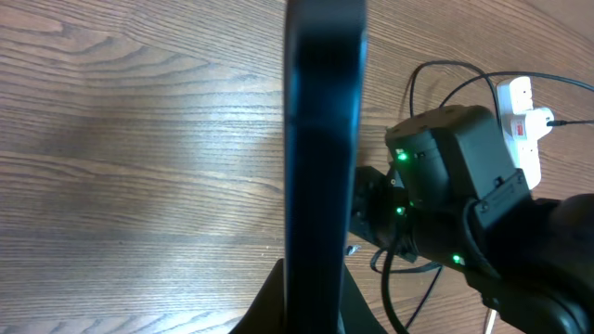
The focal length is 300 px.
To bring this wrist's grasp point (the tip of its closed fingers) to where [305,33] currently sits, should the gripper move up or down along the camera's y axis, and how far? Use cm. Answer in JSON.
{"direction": "up", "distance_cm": 5.2}

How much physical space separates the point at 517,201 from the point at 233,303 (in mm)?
314

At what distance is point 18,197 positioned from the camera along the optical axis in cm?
27.1

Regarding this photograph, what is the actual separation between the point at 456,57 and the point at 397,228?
36.1 cm

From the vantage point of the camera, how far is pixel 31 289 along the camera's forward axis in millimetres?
282

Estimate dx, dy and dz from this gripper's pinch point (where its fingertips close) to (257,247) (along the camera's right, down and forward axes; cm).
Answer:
(-4.9, 6.4, 27.6)

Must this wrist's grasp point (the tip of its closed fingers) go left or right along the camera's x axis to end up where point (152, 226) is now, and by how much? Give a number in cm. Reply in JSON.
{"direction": "left", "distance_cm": 15.4}

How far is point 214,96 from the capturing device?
0.334 metres

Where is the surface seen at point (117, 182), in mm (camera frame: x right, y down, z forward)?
(-182, 15, 303)

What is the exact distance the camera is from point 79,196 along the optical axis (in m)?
0.290

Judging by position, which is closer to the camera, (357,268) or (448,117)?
(448,117)

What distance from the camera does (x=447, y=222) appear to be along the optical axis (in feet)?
0.698

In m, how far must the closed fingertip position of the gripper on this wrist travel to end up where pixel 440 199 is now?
0.144

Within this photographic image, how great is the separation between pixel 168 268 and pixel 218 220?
74mm

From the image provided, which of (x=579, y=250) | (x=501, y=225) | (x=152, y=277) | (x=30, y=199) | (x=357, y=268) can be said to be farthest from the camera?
(x=357, y=268)

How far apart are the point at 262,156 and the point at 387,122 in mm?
194

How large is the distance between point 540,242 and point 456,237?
0.156 feet

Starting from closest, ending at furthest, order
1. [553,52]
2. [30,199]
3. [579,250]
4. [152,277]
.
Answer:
[579,250]
[30,199]
[152,277]
[553,52]

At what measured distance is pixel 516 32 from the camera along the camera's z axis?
0.536 m

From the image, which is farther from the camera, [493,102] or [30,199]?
[493,102]

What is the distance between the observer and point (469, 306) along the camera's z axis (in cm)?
55.3

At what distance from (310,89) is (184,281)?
35.2 cm

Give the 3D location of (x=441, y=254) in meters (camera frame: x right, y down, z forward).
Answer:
(0.105, 0.064, 0.220)

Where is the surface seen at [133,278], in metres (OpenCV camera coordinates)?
(-0.174, 0.118, 0.317)

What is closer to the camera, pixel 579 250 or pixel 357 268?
pixel 579 250

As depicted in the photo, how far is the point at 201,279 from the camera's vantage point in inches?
13.66

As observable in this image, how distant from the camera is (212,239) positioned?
34.8 centimetres
